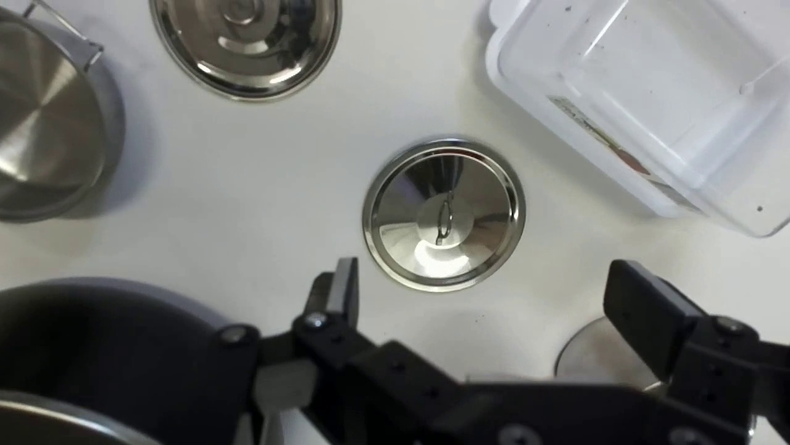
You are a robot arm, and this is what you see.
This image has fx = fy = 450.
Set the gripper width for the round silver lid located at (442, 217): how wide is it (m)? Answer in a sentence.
To fit around the round silver lid located at (442, 217), the fingers should spread 0.101 metres.

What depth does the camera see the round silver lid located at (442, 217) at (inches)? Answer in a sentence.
The round silver lid located at (442, 217) sits 11.1 inches from the camera.

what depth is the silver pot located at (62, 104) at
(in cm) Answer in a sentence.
The camera sees the silver pot located at (62, 104) at a depth of 24.0 centimetres.

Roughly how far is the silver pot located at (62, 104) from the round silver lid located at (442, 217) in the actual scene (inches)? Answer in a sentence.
The real-world distance between the silver pot located at (62, 104) and the round silver lid located at (442, 217) is approximately 8.6 inches.

